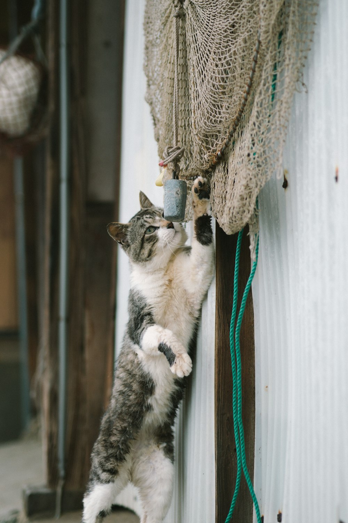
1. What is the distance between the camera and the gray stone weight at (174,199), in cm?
101.7 cm
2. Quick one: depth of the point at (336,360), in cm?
91.0 cm
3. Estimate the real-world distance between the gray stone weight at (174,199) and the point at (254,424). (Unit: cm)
38.1 cm
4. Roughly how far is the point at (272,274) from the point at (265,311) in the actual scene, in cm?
6.2 cm
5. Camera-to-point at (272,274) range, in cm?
103.5 cm
